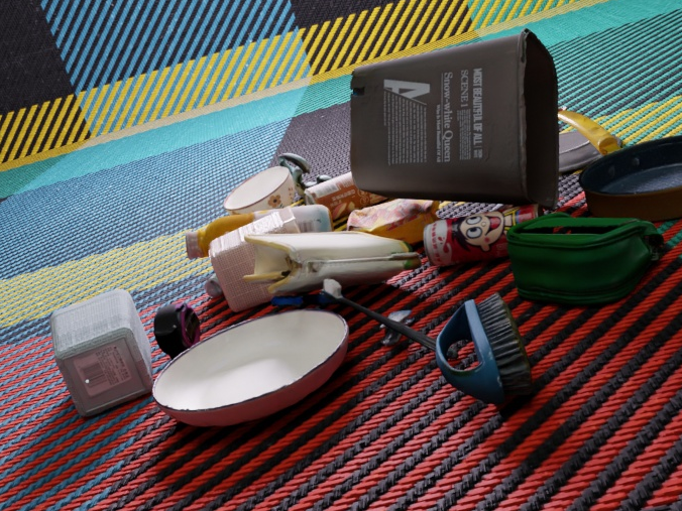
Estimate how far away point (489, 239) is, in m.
1.010
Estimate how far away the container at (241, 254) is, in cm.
112.6
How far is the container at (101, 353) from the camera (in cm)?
97.3
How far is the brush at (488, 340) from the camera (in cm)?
77.5
